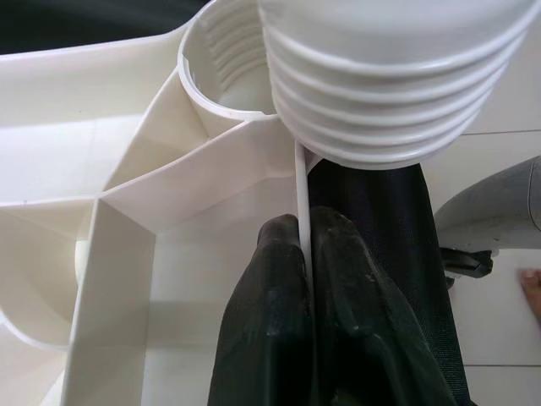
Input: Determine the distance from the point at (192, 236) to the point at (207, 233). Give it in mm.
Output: 6 millimetres
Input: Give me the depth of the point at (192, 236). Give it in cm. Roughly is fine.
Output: 14 centimetres
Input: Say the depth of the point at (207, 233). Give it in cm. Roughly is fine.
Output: 14 centimetres
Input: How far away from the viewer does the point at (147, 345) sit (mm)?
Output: 123 millimetres
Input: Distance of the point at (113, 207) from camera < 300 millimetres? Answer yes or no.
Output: yes
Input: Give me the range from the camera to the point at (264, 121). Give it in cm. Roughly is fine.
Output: 10 centimetres
